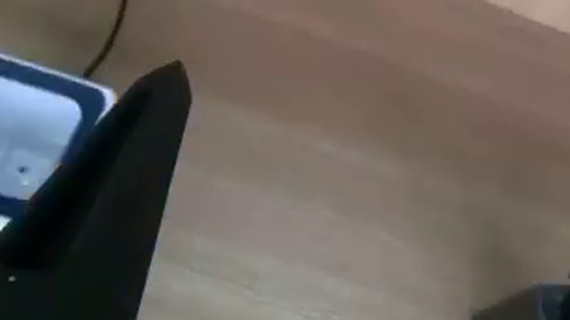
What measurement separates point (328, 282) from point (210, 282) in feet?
0.256

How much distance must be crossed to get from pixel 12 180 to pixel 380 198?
23.7 centimetres

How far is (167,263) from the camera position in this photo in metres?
0.410

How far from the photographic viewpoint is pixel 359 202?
1.465ft

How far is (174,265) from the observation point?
16.16 inches

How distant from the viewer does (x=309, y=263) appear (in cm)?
42.5

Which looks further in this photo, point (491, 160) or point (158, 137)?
point (491, 160)

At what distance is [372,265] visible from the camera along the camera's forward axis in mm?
431

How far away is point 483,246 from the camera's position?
450 mm

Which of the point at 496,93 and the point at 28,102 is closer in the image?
the point at 28,102

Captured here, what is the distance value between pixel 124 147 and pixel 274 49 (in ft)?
1.292

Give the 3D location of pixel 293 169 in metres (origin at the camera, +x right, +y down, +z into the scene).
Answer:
(0.007, 0.006, 0.448)

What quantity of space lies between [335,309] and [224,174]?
120mm

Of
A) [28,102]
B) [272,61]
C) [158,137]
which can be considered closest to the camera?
[158,137]

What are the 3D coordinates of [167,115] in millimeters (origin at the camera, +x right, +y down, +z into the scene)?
(-21, -8, 113)

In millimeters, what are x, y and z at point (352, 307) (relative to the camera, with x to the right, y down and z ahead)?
(47, 99, 418)

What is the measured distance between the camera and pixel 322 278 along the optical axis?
422 millimetres

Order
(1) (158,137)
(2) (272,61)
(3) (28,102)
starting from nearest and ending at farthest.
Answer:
(1) (158,137)
(3) (28,102)
(2) (272,61)

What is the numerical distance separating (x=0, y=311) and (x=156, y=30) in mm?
416

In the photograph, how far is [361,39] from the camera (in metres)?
0.499

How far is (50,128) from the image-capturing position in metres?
0.375

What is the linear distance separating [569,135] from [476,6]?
14.5cm
